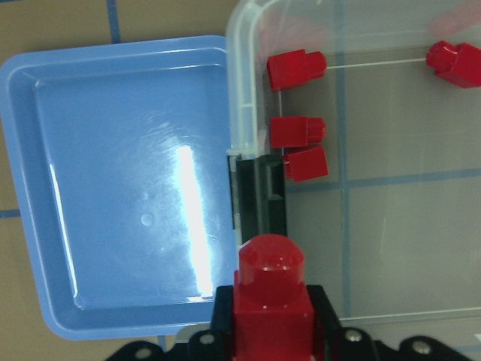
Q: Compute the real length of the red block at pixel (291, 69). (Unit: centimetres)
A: 6.0
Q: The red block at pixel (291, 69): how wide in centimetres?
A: 3.4
